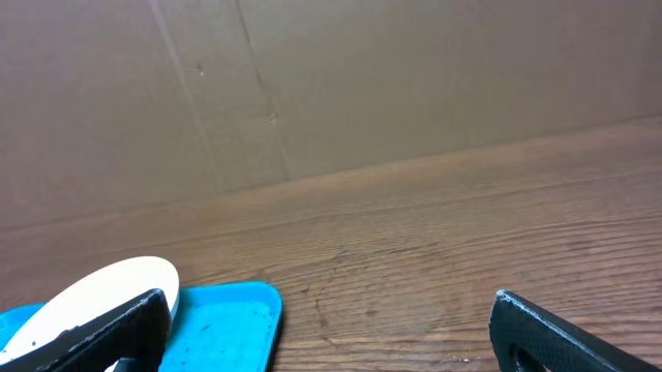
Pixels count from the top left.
(1) how about the blue tray at column 229, row 313, up or down from the gripper axis in the gripper cam?
A) up
B) down
Solution: B
(2) does the gripper need to shift left to line up with the blue tray at column 229, row 313
A) Yes
B) No
Solution: A
(3) What's the sideways correction so the jaws line up with the white plate at column 114, row 284?
A) 27.0 cm left
B) 27.0 cm right
Solution: A
